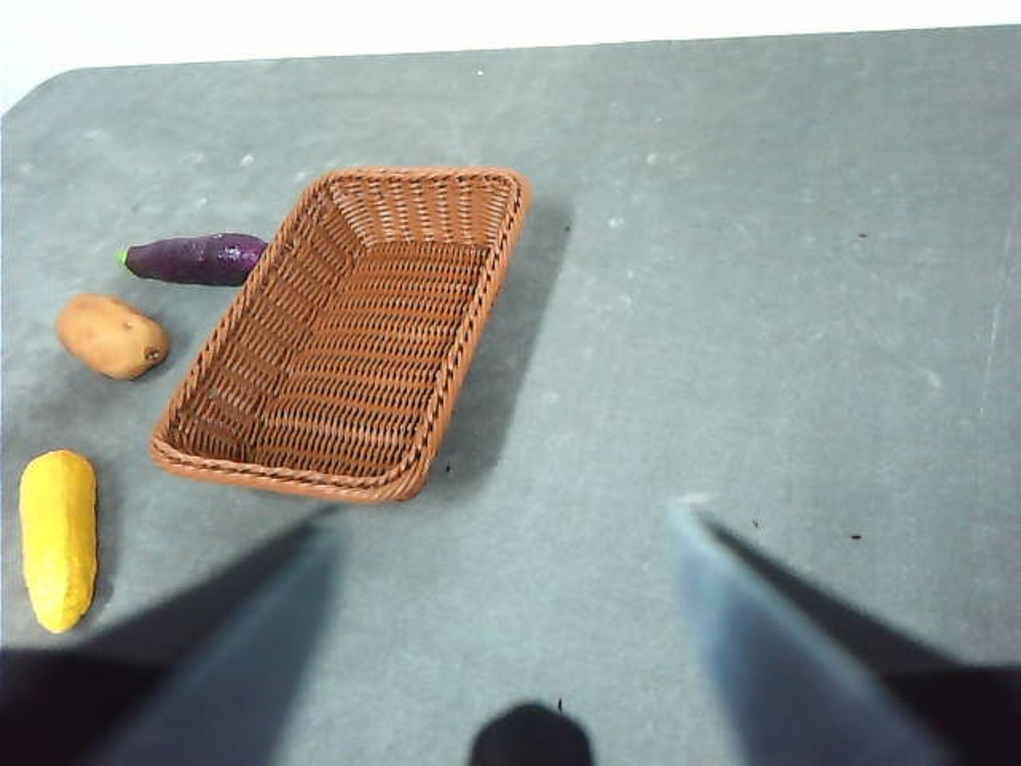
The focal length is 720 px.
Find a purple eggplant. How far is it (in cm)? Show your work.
Pixel: (217, 259)
Edges: (192, 238), (192, 283)
Span in the image = 283 − 238 = 45 px
Real span ≈ 3.7 cm
Depth = focal length × real span / span in the image = 720 × 3.7 / 45 = 59.2 cm
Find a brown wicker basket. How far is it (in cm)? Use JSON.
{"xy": [321, 390], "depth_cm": 51.7}
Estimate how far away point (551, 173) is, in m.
0.628
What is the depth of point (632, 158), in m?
0.621
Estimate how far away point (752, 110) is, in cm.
62.9
